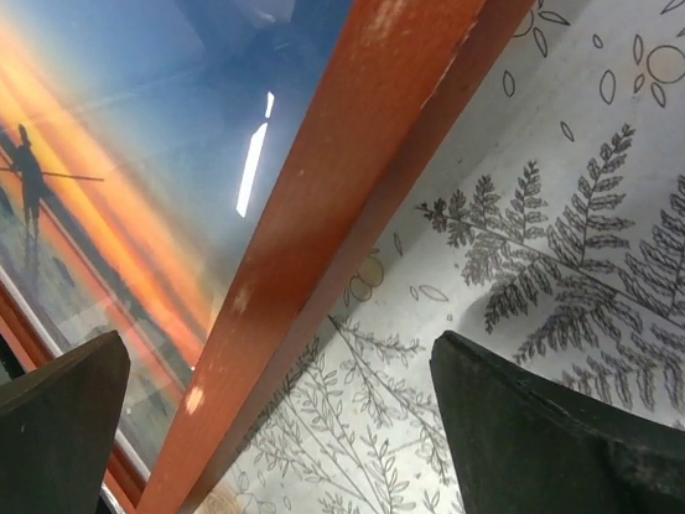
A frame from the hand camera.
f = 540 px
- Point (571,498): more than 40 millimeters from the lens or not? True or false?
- True
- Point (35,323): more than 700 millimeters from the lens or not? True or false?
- False
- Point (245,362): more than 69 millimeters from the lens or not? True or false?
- True
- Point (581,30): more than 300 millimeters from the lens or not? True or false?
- False
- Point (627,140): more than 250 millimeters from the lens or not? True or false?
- False
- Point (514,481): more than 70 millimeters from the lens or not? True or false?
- True
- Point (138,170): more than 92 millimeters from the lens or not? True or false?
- True
